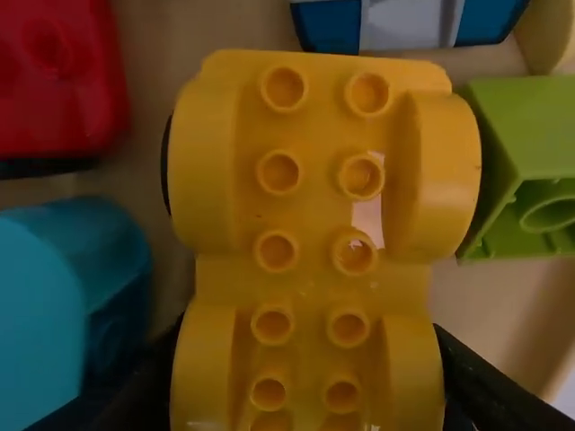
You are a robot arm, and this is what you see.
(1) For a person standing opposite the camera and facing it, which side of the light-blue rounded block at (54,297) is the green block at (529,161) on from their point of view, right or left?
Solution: left
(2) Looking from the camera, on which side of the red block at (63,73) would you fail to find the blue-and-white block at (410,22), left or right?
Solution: left
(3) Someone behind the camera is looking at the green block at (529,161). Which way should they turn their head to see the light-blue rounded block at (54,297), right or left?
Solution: left
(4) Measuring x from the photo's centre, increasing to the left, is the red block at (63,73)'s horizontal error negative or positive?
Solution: positive
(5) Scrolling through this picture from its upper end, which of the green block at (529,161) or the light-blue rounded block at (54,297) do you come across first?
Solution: the green block
